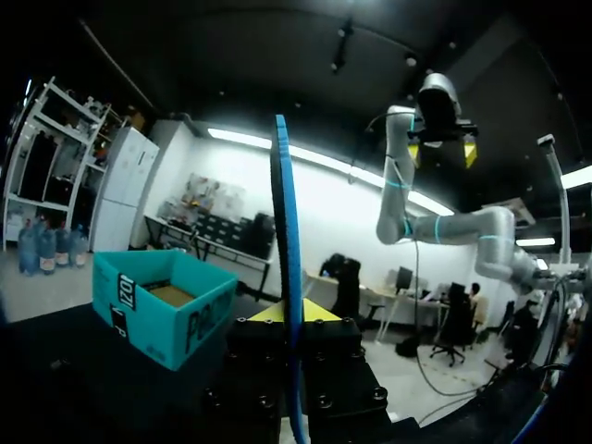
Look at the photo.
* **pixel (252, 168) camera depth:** 3.4m
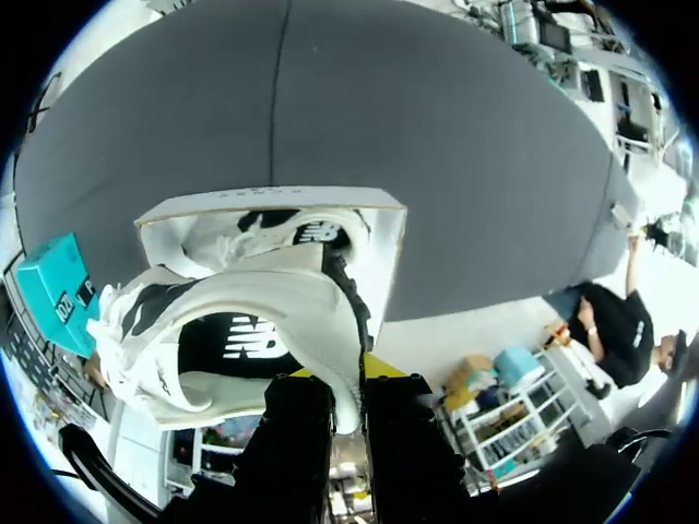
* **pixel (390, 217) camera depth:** 0.3m
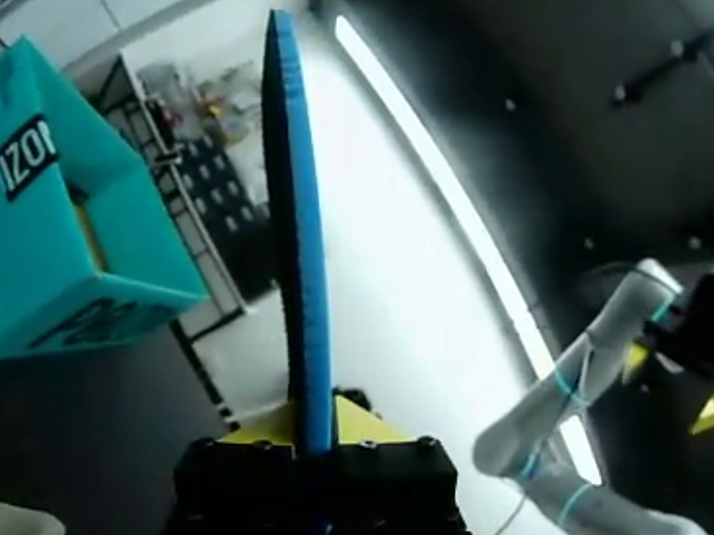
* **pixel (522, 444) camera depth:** 0.6m
